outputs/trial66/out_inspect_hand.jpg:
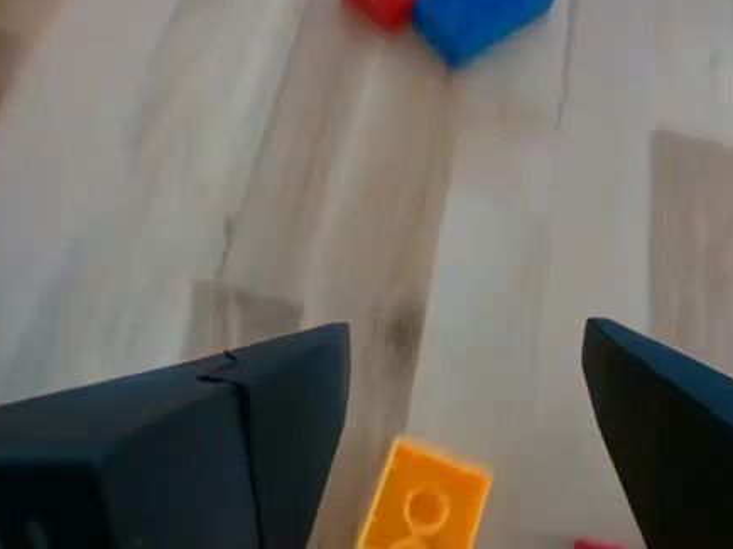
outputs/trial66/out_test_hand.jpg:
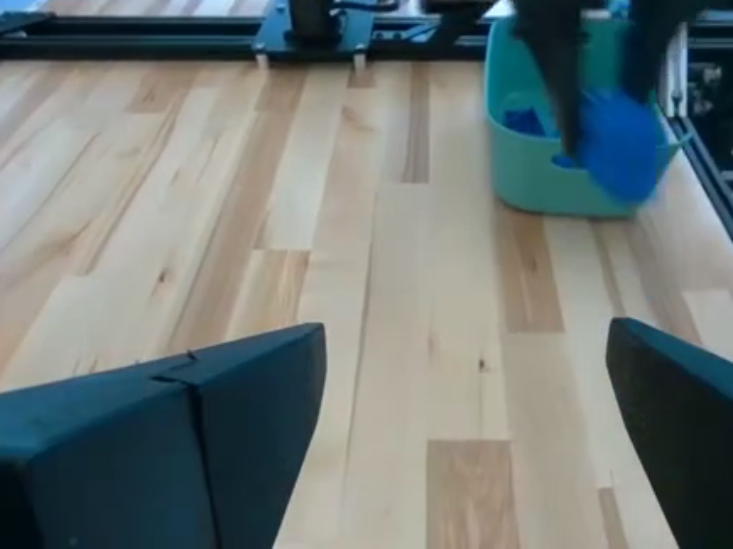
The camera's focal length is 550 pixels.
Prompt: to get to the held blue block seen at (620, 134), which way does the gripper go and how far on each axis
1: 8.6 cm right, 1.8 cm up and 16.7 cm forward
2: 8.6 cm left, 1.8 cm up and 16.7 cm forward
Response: 1

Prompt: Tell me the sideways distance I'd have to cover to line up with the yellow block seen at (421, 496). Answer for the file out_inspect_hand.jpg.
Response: 0.9 cm left

